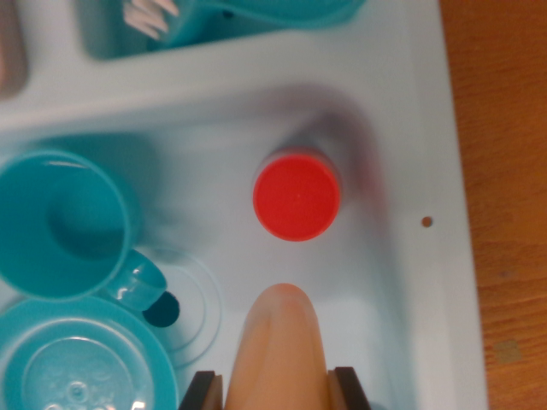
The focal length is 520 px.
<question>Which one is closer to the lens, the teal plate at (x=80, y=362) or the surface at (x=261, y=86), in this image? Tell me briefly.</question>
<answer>The surface at (x=261, y=86) is closer.</answer>
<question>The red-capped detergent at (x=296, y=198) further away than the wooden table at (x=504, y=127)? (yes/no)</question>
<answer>no</answer>
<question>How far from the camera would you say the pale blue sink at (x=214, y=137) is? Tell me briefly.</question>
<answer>23.3 cm from the camera.</answer>
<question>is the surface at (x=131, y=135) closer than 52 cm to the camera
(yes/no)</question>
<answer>yes</answer>
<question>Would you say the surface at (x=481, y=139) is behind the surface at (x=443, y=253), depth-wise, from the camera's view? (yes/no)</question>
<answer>yes</answer>
